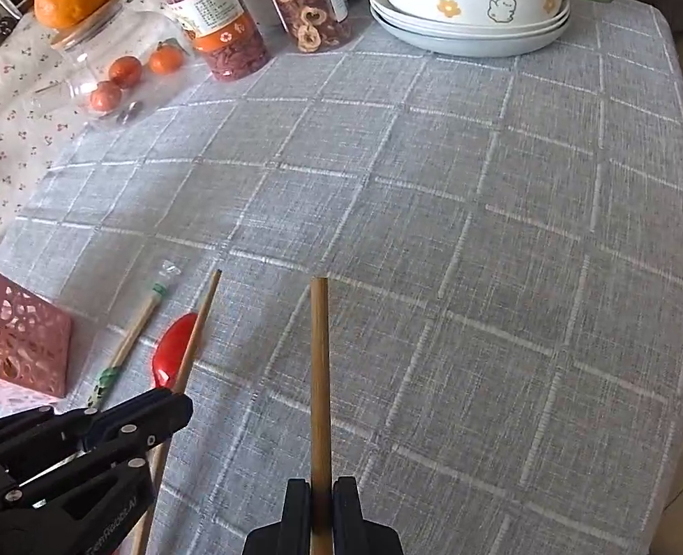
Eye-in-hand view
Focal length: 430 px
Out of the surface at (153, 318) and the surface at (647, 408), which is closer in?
the surface at (647, 408)
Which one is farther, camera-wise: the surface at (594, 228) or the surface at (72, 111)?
the surface at (72, 111)
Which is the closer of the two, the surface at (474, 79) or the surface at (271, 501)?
the surface at (271, 501)
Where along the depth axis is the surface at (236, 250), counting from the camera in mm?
approx. 269 millimetres
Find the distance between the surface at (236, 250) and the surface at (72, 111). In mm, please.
approx. 511 millimetres
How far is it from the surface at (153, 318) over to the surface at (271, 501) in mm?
approx. 143 millimetres
